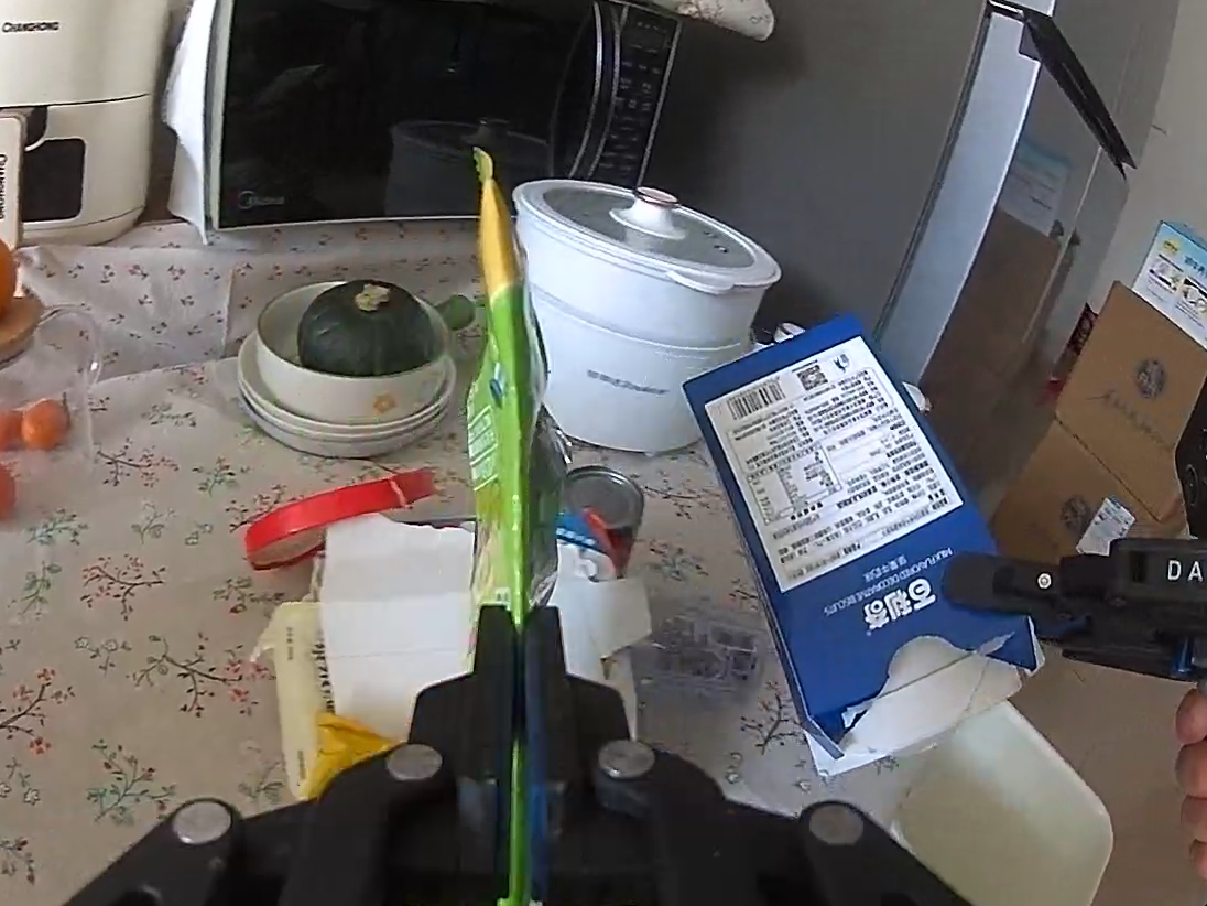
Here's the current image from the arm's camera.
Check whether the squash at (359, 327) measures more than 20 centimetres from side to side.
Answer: No.
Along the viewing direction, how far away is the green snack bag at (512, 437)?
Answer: 12.6 centimetres.
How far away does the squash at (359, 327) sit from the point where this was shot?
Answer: 46.0 centimetres.
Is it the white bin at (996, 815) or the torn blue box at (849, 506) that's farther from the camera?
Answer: The white bin.
